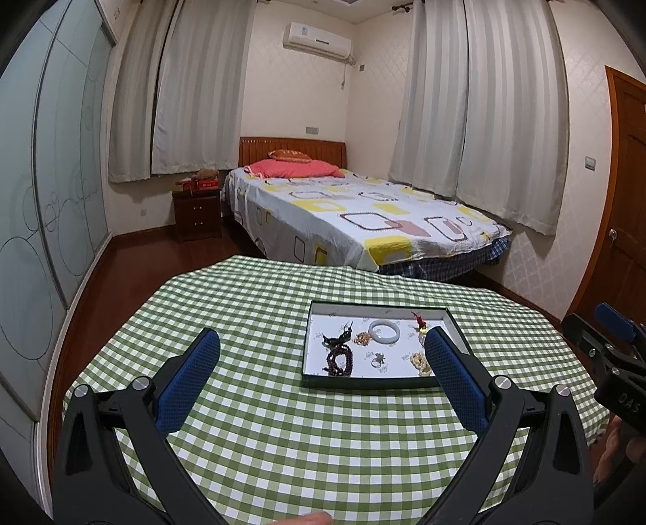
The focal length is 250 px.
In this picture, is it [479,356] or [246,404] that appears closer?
[246,404]

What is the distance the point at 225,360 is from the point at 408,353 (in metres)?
0.354

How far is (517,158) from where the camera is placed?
48.83 inches

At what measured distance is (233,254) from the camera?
193.8 cm

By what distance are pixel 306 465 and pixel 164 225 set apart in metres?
2.639

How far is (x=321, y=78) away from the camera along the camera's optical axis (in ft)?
8.013

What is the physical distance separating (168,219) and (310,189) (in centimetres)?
162.0

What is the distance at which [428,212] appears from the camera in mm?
1373

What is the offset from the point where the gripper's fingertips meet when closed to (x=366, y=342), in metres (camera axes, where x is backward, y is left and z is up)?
(-0.346, -0.087, -0.129)

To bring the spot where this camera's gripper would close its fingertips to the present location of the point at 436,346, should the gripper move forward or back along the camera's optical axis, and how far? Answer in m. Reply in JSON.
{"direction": "back", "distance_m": 0.032}

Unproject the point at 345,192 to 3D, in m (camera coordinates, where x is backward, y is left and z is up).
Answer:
(-1.665, -0.156, 0.471)

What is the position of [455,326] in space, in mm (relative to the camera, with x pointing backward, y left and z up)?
(-491, -298, -149)

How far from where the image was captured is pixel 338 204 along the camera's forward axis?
127.4cm

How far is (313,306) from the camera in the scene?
1.799ft

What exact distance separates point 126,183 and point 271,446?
8.615 ft

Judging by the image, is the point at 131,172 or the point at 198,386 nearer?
the point at 198,386

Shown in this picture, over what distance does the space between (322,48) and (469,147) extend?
2055 millimetres

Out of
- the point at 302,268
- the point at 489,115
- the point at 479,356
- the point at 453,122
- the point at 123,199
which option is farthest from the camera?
the point at 123,199

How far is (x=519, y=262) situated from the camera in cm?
145.0

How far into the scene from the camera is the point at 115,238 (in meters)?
1.904

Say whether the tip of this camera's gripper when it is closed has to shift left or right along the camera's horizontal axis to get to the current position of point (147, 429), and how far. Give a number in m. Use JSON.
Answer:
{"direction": "left", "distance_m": 0.049}

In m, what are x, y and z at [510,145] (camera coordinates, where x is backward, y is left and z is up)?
(-1.248, -1.329, 0.815)

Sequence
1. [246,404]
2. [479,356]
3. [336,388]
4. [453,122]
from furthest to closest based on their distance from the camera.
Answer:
[453,122]
[479,356]
[336,388]
[246,404]

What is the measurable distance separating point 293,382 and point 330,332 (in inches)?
5.79

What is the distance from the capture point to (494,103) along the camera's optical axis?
125.6 cm

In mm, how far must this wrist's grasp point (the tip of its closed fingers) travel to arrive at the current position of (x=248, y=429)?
282

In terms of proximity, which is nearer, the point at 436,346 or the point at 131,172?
the point at 436,346
